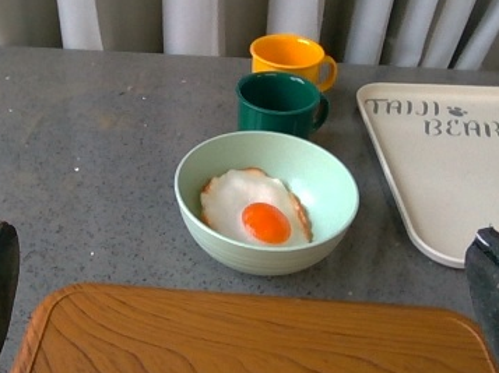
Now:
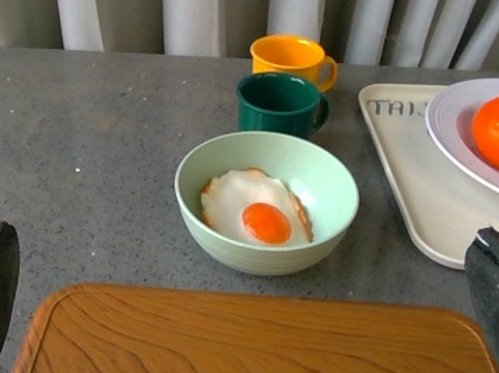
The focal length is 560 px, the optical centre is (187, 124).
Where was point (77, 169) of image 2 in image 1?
[76, 169]
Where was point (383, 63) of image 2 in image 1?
[383, 63]
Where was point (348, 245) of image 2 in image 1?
[348, 245]
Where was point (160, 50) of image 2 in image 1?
[159, 50]
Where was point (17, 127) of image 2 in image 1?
[16, 126]
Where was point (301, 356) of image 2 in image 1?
[301, 357]
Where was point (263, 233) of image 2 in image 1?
[263, 233]
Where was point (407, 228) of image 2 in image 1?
[406, 228]
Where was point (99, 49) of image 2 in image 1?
[99, 48]
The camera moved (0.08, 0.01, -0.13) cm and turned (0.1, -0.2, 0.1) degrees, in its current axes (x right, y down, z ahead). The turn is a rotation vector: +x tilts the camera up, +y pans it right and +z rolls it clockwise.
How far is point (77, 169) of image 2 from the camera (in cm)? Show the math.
Same point in image 1: (76, 169)
Lens distortion: small
With the camera's turn undone = (76, 169) rotated by (-0.1, 0.2, -0.1) degrees = (78, 170)
Shift in x = 78 - 77 = 1 px, too small to triangulate
Depth by eye ≈ 49.9 cm
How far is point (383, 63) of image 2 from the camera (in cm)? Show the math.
Same point in image 1: (383, 63)
Lens distortion: small
With the camera's turn undone = (383, 63) rotated by (-0.1, 0.2, -0.1) degrees = (385, 64)
Shift in x = 385 - 383 = 2 px, too small to triangulate
Depth by eye ≈ 70.2 cm
